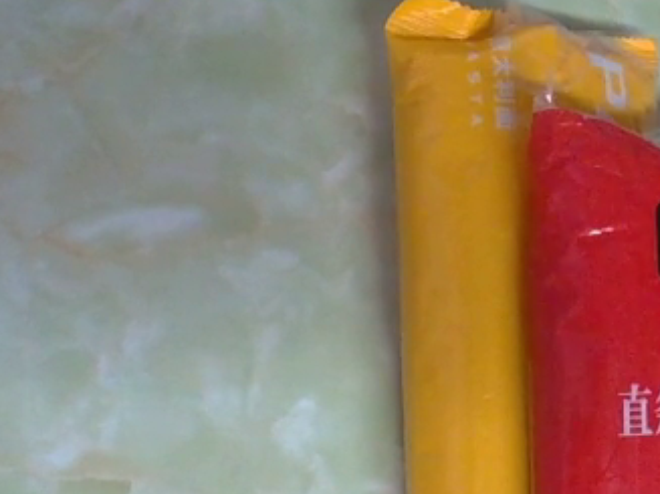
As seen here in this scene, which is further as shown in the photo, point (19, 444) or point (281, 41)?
point (281, 41)

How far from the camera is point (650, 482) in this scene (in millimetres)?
165

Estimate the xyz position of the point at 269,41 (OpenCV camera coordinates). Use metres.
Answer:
(-0.014, -0.052, 0.213)

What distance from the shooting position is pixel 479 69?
197 mm

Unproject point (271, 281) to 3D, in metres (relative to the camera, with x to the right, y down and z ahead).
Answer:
(-0.014, 0.009, 0.203)

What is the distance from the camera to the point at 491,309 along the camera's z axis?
7.32 inches

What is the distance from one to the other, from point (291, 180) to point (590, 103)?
80mm

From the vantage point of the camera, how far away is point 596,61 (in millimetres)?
211

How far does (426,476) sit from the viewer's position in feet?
0.610

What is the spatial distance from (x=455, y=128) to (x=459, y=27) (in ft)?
0.090

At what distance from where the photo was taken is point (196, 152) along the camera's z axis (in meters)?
0.204

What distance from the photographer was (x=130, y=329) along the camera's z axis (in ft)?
0.632

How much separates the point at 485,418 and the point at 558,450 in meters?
0.019

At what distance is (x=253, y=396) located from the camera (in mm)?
197

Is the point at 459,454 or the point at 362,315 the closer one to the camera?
the point at 459,454

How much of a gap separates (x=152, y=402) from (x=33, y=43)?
87 millimetres

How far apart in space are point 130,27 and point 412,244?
0.279ft

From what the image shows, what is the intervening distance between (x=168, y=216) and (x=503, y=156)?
0.269ft

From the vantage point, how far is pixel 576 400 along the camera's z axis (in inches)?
6.68

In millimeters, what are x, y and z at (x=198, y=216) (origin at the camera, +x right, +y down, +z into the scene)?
(-31, -7, 201)
